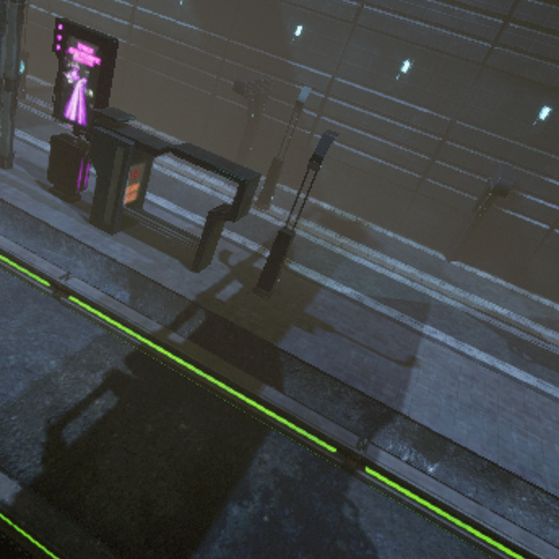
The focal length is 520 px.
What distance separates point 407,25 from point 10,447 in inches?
942

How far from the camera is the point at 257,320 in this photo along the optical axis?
16707 millimetres

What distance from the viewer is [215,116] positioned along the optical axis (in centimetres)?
2967

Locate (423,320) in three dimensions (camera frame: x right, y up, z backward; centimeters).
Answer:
(520, -161, -2086)

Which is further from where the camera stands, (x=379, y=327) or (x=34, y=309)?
(x=379, y=327)

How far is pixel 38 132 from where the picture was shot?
2429cm

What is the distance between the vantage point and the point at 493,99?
83.5 feet

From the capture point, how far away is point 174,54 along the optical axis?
2895 cm

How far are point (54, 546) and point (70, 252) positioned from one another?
10742 mm

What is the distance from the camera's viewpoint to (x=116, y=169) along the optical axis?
17153 mm

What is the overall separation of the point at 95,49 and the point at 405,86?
598 inches

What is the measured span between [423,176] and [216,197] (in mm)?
10268

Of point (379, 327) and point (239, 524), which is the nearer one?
point (239, 524)

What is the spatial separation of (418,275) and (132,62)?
65.6 ft

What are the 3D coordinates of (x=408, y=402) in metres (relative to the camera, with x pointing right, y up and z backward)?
(3.60, -3.60, -15.88)

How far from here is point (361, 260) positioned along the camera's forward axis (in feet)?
78.6

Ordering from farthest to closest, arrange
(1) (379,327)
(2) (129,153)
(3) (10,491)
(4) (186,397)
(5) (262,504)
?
(1) (379,327) > (2) (129,153) > (4) (186,397) > (5) (262,504) > (3) (10,491)

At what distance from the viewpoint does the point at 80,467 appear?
35.8 feet

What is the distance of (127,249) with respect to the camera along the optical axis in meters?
17.7

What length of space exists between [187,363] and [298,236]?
34.6ft

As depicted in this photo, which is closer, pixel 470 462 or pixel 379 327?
pixel 470 462

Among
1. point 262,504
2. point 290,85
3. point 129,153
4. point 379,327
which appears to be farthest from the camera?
point 290,85

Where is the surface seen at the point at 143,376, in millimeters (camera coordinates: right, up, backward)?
(-3888, -2740, -14169)
